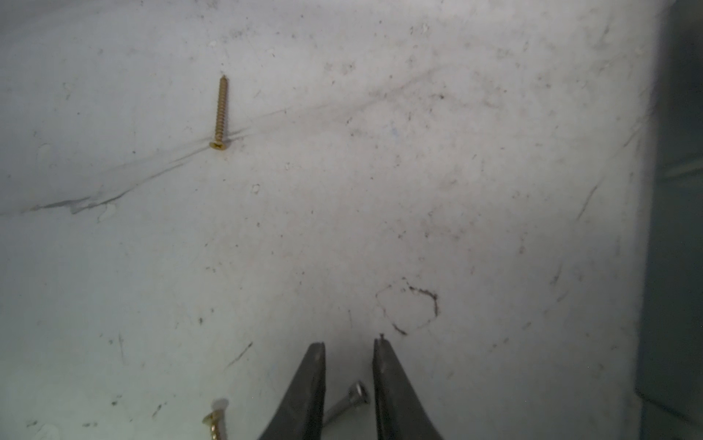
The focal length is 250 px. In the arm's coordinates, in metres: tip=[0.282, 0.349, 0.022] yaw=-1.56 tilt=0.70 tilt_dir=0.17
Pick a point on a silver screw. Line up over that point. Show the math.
Silver screw: at (352, 400)
Spot straight below the gripper: (346, 349)
Offset right in the image ≈ 0.002 m
Offset up in the image ≈ -0.017 m
Image right, in the arm's axes = (cos(yaw), sin(yaw)) = (cos(-1.56), sin(-1.56)) = (0.011, -1.000)
Image up, in the arm's axes = (-sin(yaw), cos(yaw)) = (1.000, 0.011)
Move = offset right × image right + offset up × image up = 0.002 × (0.011, -1.000) + (-0.017) × (1.000, 0.011) = (-0.017, -0.002) m
Target = tip + move = (0.282, 0.349) + (-0.017, -0.002) = (0.265, 0.347) m
Length of the move = √((-0.017)² + (-0.002)²) = 0.017 m
Lined up to begin with (within 0.02 m)? 0.017 < 0.02, so yes
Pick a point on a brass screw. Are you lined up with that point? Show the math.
Brass screw: at (215, 424)
Spot straight below the gripper: (346, 349)
Offset right in the image ≈ -0.053 m
Offset up in the image ≈ -0.026 m
Image right, in the arm's axes = (cos(yaw), sin(yaw)) = (cos(-1.56), sin(-1.56)) = (0.011, -1.000)
Image up, in the arm's axes = (-sin(yaw), cos(yaw)) = (1.000, 0.011)
Move = offset right × image right + offset up × image up = -0.053 × (0.011, -1.000) + (-0.026) × (1.000, 0.011) = (-0.027, 0.053) m
Target = tip + move = (0.282, 0.349) + (-0.027, 0.053) = (0.255, 0.402) m
Length of the move = √((-0.027)² + 0.053²) = 0.059 m
Lined up (within 0.02 m)? 0.059 ≥ 0.02, so no
